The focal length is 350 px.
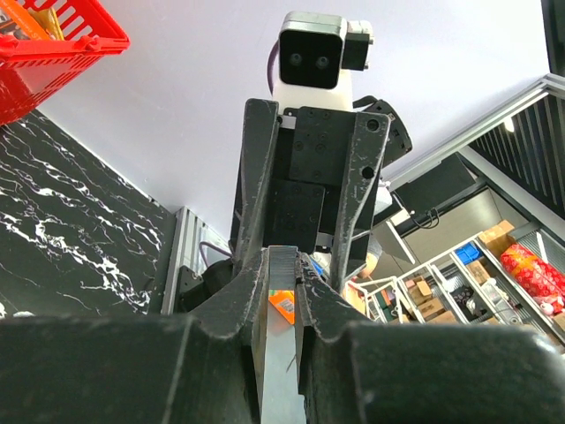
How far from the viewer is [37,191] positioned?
21.23 inches

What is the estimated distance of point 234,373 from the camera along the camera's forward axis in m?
0.07

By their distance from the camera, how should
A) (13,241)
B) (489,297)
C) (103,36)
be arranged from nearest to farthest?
(13,241), (103,36), (489,297)

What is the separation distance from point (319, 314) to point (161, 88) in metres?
0.74

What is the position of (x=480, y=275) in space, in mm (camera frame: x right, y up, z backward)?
(2148, -653, -3723)

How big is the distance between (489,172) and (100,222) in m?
4.76

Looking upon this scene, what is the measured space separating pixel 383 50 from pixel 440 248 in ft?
12.72

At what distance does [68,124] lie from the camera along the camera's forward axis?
2.259 ft

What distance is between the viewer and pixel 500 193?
4162 millimetres

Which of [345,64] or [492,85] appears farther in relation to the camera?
[492,85]

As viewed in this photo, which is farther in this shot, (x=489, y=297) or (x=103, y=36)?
(x=489, y=297)

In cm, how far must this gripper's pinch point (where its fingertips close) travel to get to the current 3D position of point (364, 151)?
10.2

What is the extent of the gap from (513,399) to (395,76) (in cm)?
84.3

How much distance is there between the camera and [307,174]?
0.24 m

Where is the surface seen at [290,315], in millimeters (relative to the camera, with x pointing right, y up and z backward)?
(21, -301, -1031)

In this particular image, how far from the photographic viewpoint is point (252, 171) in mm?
209

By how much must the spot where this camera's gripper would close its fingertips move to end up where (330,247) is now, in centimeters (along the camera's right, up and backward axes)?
(3.6, -0.4, -10.2)

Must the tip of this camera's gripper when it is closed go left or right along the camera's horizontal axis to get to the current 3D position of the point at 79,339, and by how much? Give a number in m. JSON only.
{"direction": "left", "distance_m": 0.017}

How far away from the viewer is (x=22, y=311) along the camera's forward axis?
420 mm

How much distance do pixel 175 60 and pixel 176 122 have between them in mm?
132

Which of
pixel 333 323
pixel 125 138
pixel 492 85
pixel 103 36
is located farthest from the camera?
pixel 492 85

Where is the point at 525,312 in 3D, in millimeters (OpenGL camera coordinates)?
(2421, -970, -3405)

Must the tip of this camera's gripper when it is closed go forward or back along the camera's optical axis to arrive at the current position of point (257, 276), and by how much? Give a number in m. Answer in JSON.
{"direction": "back", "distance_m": 0.039}

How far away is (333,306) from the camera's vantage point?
0.284ft

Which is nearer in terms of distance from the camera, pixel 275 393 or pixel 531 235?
pixel 275 393

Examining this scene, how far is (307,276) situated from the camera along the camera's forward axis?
0.11 meters

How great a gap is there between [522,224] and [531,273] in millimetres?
713
